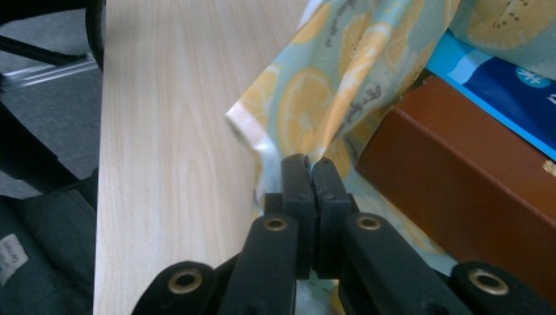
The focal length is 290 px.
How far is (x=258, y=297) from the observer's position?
4.9 centimetres

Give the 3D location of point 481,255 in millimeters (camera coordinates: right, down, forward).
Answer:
(93, 45, 129)

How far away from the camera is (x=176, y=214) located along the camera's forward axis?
179mm

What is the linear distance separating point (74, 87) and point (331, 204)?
126.4 centimetres

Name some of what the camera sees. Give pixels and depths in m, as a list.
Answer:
- brown box (460,197): 0.135 m

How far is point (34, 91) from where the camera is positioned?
3.441ft

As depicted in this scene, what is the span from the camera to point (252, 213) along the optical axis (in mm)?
175

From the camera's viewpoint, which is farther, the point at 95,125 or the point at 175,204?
the point at 95,125

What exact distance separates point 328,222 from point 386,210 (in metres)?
0.11

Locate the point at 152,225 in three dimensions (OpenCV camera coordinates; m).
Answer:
(-0.078, 0.042, 0.177)

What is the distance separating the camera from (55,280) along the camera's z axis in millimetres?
237

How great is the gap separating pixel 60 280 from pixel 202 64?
0.22m

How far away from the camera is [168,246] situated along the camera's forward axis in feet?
0.56

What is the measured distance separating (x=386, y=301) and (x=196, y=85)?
21.0 cm

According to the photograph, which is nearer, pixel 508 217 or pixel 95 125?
pixel 508 217

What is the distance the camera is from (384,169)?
0.533 feet

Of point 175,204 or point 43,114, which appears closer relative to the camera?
point 175,204

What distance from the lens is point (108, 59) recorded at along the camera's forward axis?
0.808 ft
